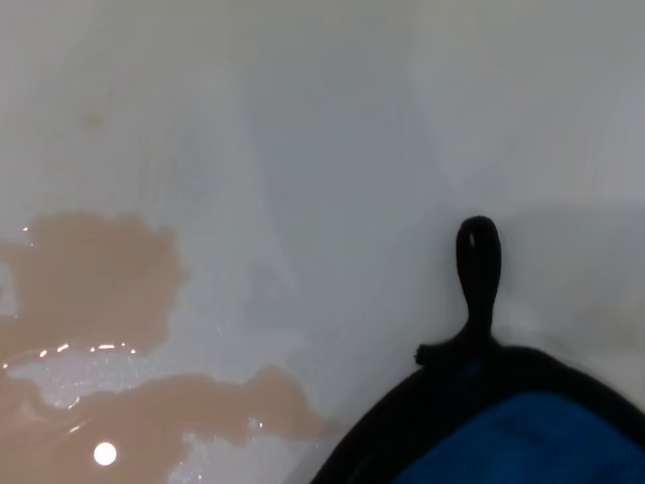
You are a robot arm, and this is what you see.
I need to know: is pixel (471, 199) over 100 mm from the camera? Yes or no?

yes

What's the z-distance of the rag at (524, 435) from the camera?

The rag at (524, 435) sits about 19.5 cm away.

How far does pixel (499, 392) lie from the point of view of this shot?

About 19.8 cm.

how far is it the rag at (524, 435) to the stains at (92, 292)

It's about 14.8 cm.

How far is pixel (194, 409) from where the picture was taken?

Its depth is about 20.0 cm.

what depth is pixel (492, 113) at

Estimated at 21.7 cm.

